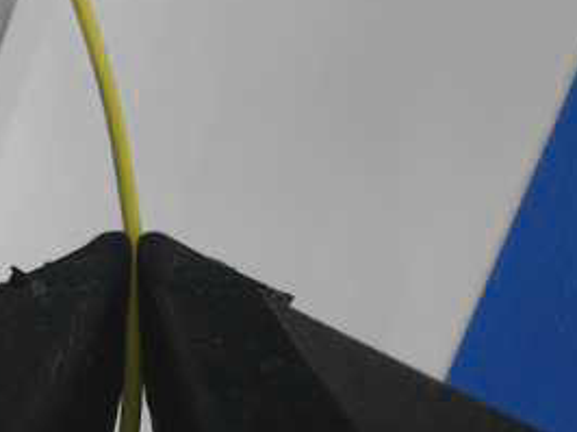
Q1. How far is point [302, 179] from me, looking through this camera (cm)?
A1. It's 22.4 cm away.

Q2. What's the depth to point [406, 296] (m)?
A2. It's about 0.234 m away.

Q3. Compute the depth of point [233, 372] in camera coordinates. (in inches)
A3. I'd say 4.0 in.

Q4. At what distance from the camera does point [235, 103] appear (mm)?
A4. About 218 mm from the camera.

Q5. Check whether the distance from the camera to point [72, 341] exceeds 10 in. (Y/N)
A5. N.

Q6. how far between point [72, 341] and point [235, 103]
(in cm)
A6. 11.2 cm or so.

